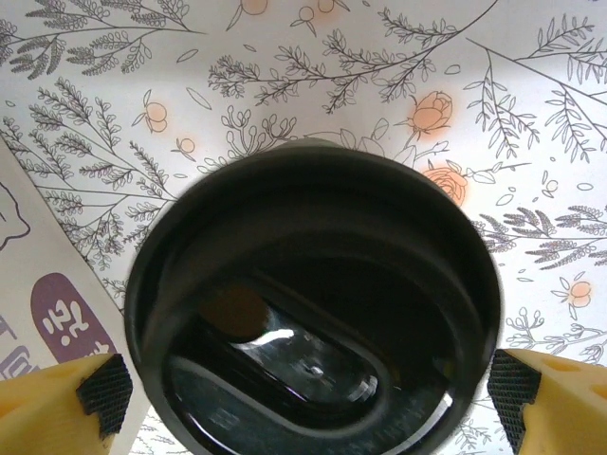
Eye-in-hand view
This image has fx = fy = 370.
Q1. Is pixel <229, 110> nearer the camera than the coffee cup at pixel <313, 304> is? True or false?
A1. false

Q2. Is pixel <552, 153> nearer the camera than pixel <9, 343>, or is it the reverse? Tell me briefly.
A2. Should be pixel <9, 343>.

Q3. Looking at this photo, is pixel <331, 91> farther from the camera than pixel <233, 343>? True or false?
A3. true

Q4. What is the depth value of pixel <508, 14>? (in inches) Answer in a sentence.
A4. I'd say 6.2 inches.

